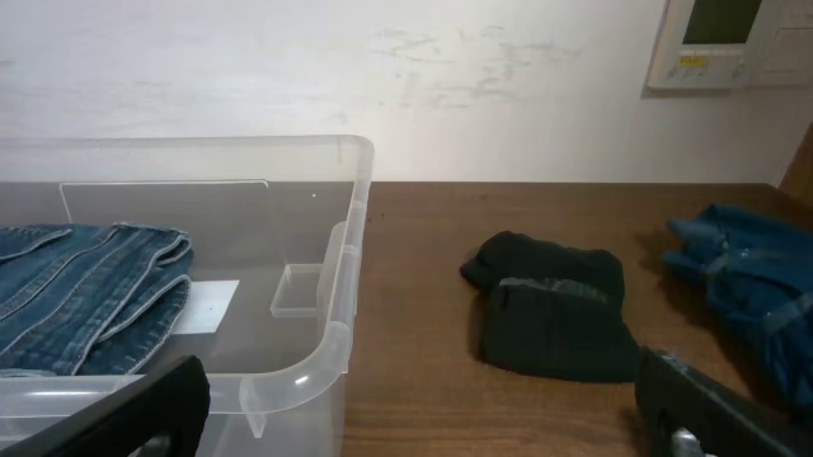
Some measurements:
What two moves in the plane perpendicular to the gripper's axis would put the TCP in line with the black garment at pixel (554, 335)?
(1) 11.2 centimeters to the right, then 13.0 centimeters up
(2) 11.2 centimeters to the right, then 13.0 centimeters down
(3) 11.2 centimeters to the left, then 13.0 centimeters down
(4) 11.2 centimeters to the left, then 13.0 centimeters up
2
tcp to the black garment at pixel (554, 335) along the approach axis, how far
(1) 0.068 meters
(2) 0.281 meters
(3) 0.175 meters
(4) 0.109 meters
3
